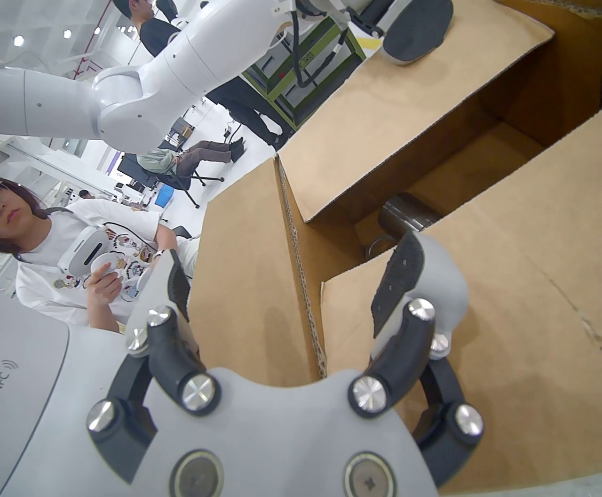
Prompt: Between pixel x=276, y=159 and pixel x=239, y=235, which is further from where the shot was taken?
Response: Pixel x=276, y=159

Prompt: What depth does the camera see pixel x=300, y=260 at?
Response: 0.181 m

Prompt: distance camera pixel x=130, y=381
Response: 0.070 m

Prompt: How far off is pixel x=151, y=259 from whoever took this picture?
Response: 0.760 m

